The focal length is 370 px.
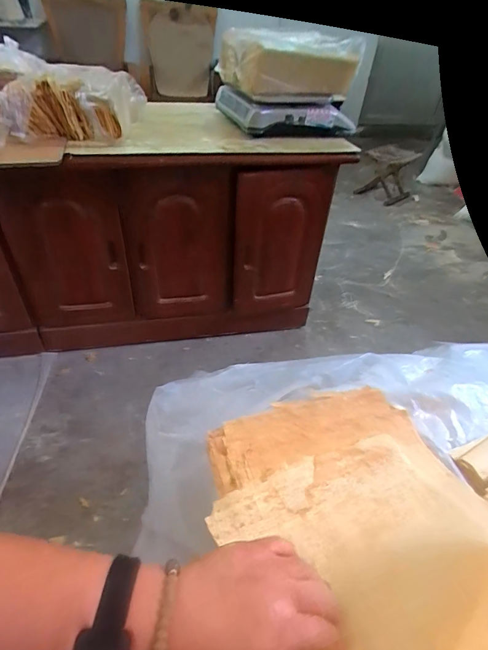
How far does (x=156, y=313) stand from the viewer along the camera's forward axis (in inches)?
51.23

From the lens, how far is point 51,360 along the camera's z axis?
4.156 feet

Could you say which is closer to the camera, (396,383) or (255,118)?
(396,383)

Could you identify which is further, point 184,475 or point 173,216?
point 173,216

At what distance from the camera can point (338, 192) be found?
254.7 centimetres

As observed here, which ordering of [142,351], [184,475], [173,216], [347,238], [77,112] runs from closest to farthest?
[184,475], [77,112], [173,216], [142,351], [347,238]

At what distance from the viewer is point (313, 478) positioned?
0.459m

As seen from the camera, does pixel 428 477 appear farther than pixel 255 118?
No

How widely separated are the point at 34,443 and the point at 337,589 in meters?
0.972

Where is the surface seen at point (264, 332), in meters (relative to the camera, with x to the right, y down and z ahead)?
(0.079, 0.030, 1.434)

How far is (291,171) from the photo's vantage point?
1.015 metres

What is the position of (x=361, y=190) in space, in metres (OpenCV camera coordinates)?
(0.800, -0.918, 2.539)

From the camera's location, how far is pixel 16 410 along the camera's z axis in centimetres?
111.9

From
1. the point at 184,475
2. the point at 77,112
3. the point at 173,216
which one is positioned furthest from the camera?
the point at 173,216

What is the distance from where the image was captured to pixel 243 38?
853 mm

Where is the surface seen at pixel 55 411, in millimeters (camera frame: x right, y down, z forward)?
(-578, 264, 1137)

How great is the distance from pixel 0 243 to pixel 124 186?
15.69 inches

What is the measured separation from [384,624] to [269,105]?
1075mm

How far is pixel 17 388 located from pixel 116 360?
30.7 cm

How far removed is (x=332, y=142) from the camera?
1063 mm

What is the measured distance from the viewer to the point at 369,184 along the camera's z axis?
252.9 cm

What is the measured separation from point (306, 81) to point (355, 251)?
3.606ft

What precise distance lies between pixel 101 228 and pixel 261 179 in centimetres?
47.0
